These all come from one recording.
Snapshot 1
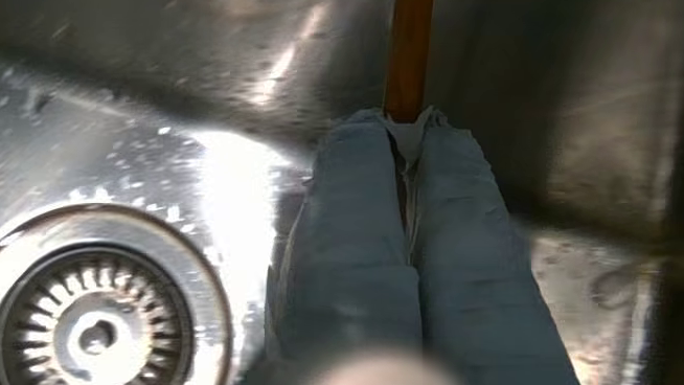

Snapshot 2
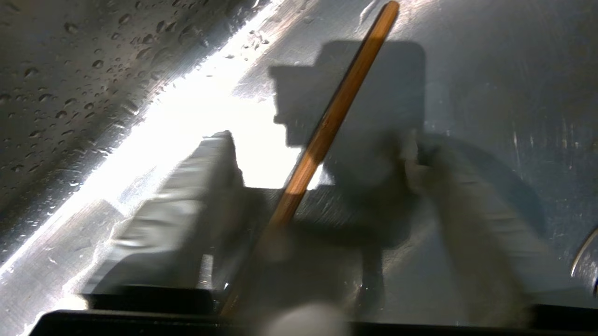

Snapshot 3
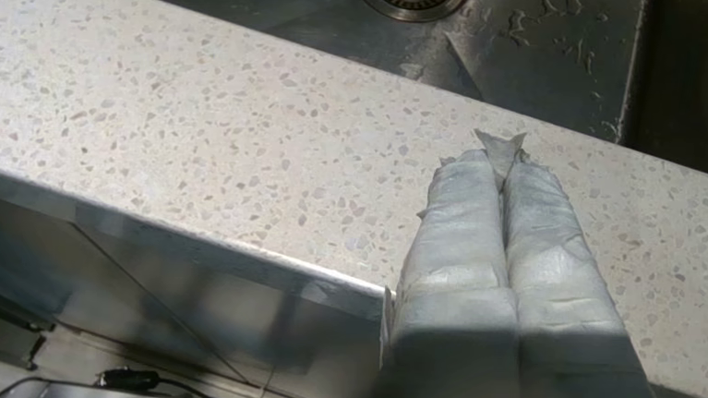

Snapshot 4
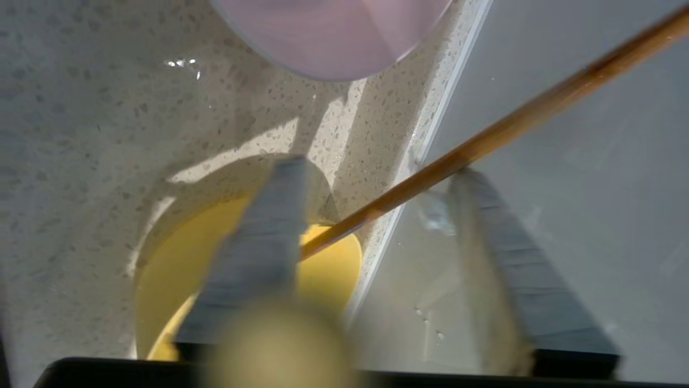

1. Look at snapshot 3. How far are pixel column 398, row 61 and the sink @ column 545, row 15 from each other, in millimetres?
160
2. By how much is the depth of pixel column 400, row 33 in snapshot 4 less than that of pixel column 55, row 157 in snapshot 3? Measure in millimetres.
114
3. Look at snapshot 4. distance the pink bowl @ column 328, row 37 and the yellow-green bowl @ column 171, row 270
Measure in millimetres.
115
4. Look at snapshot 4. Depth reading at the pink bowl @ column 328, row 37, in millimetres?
125
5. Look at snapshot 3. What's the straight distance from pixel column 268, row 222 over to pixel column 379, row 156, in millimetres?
52
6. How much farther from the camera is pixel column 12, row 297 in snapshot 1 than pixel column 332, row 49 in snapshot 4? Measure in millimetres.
163
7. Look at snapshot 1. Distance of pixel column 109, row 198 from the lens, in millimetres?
296
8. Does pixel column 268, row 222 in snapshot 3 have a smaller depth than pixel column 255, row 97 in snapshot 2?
no
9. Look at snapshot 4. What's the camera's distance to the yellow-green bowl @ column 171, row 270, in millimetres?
149
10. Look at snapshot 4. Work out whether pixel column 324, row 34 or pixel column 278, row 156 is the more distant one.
pixel column 278, row 156
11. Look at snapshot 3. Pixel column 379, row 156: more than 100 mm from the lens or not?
yes
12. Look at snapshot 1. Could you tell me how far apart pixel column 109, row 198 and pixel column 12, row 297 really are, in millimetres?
58
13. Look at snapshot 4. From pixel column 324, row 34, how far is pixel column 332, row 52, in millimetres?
9
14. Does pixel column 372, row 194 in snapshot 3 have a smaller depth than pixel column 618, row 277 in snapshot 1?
yes
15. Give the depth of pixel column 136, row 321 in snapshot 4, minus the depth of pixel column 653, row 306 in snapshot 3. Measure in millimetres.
-50
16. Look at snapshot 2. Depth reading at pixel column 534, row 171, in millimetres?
134
